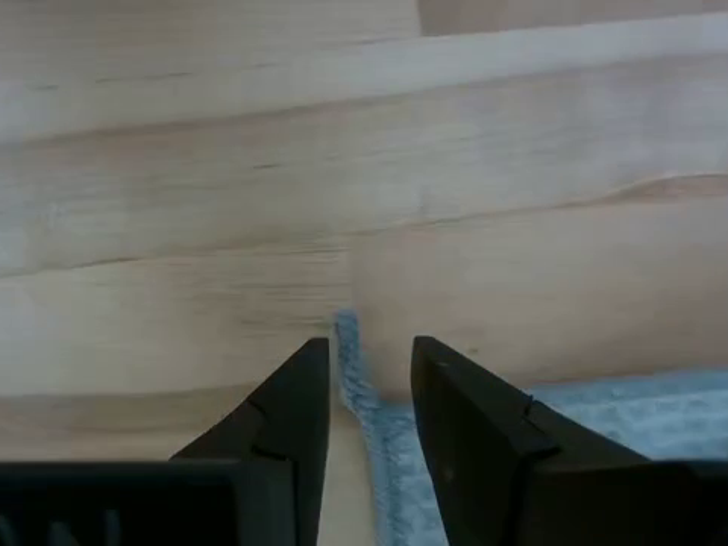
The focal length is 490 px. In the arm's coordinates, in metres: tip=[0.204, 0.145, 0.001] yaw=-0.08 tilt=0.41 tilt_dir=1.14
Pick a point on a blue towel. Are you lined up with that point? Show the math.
Blue towel: at (719, 414)
Where the gripper would land: (351, 356)
Gap right in the picture ≈ 0.099 m
Gap up in the picture ≈ -0.017 m
Picture right, in the arm's axes = (cos(yaw), sin(yaw)) = (cos(-0.08), sin(-0.08)) = (0.997, -0.080)
Picture up, in the arm's axes = (-sin(yaw), cos(yaw)) = (0.080, 0.997)
Move = gap right · picture right + gap up · picture up = 0.099 · (0.997, -0.080) + (-0.017) · (0.080, 0.997) = (0.097, -0.025) m
Target = tip + move = (0.204, 0.145) + (0.097, -0.025) = (0.301, 0.120) m
Length of the move = √(0.097² + (-0.025)²) = 0.100 m
Lined up (within 0.02 m)? 0.100 ≥ 0.02, so no
